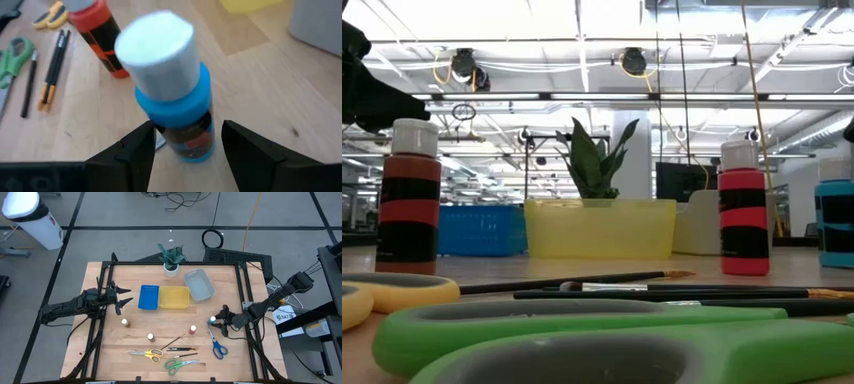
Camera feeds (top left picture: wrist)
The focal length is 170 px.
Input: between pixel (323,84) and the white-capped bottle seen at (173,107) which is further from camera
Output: pixel (323,84)
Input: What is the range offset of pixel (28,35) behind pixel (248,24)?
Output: 12.6 cm
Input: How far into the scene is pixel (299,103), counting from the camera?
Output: 13.6 cm
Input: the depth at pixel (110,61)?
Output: 17.8 cm
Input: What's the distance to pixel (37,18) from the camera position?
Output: 36.2 cm
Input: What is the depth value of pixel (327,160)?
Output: 11.1 cm
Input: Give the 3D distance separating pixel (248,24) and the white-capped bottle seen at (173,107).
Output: 18.2 cm
